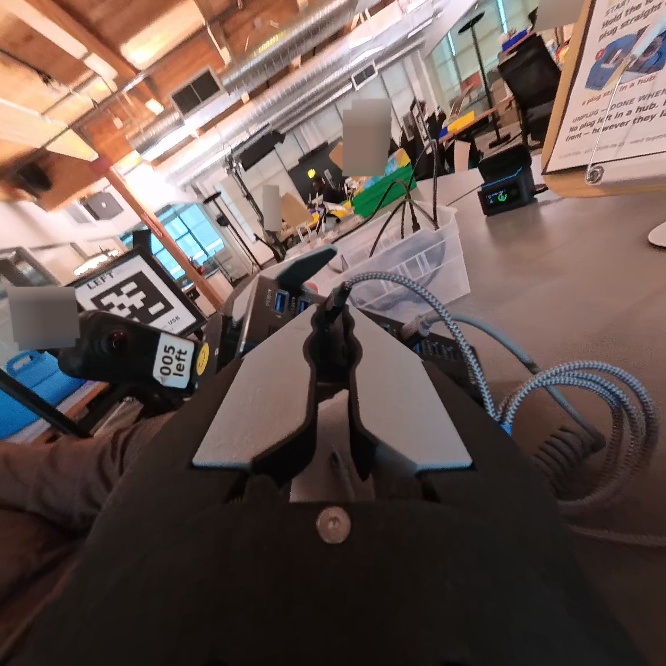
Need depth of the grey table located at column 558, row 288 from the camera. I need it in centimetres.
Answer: 27.3 centimetres
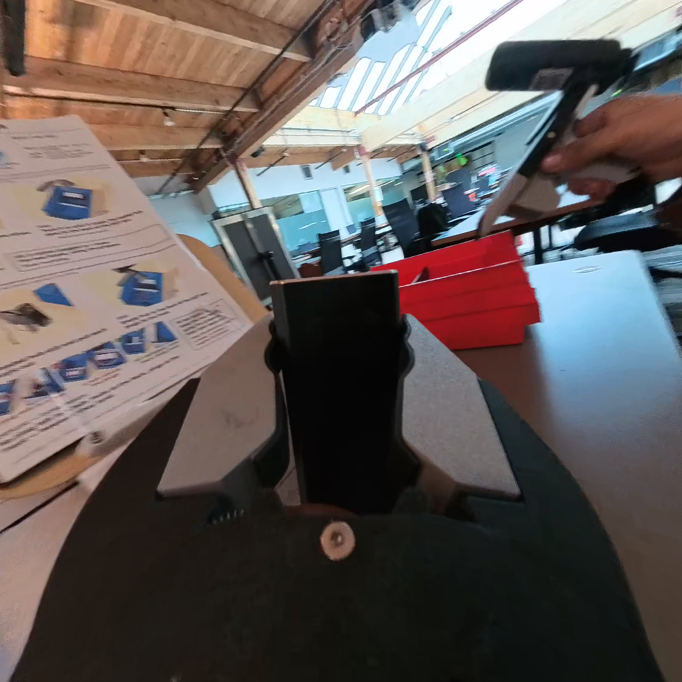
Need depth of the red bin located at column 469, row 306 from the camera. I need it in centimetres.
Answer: 33.8 centimetres
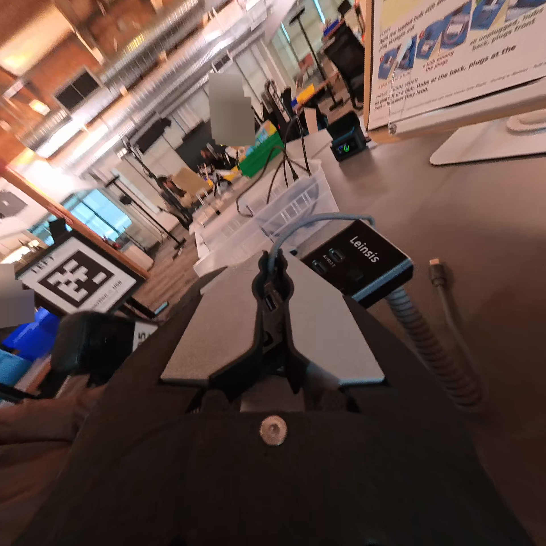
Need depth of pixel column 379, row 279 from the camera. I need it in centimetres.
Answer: 13.2 centimetres
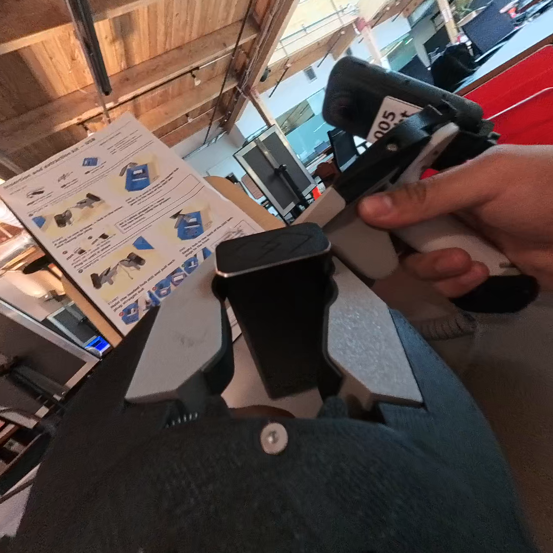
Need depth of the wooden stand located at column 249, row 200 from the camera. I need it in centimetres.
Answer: 47.2 centimetres
